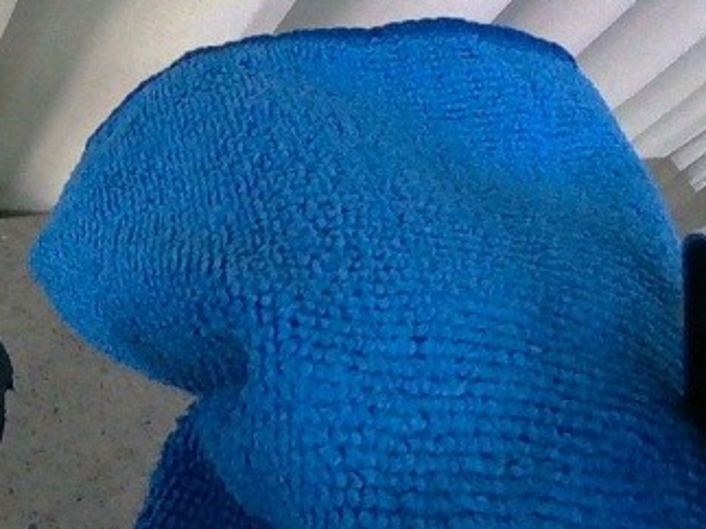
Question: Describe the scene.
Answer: A bright blue, looped-texture cloth with a darker blue edge fills most of the view, bunched and folded. Behind it are pale, slanted slats that look like blinds, above a speckled grey-beige surface. Dark objects are partly visible at the left and right edges.

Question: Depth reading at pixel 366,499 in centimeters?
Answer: About 9.3 cm from the camera.

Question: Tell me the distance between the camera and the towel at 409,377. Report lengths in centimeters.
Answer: 9.7 cm from the camera.

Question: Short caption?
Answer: Blue terry-textured cloth up close

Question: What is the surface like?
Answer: Speckled grey-beige, like a countertop or sill

